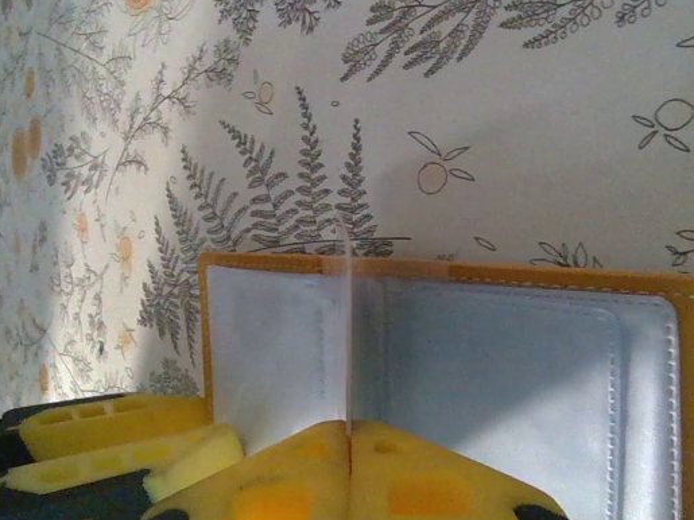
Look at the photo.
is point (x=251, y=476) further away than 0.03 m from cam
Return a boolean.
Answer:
true
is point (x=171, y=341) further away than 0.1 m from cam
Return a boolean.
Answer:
true
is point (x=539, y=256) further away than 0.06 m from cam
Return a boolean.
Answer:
true
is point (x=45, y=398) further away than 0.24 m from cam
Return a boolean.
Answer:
true
